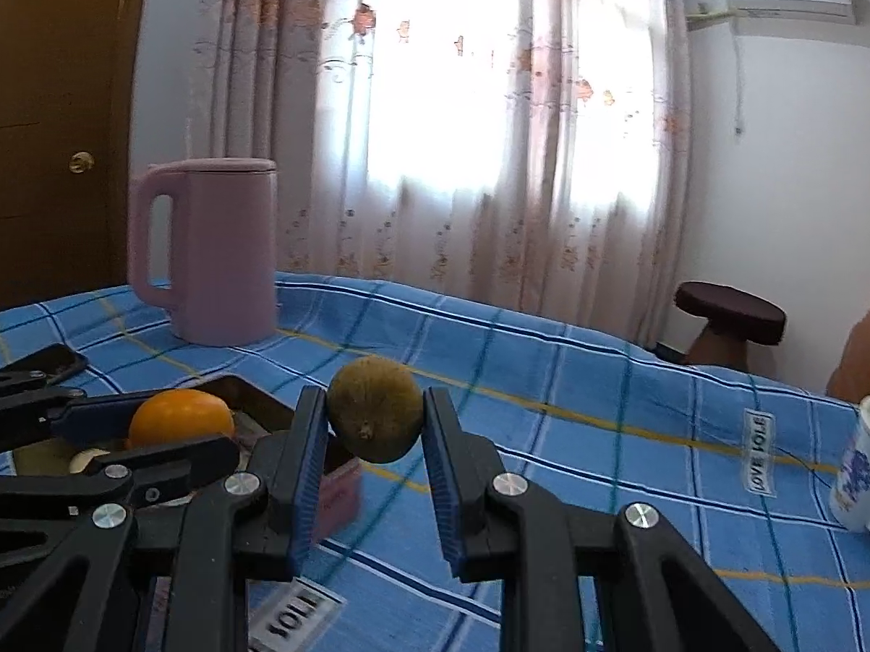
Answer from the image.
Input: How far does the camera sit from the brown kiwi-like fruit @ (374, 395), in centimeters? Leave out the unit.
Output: 10.9
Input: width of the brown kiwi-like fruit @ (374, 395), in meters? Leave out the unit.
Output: 0.024
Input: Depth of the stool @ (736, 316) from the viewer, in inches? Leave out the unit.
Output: 55.1
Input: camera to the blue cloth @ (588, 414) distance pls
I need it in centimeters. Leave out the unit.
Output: 37.1
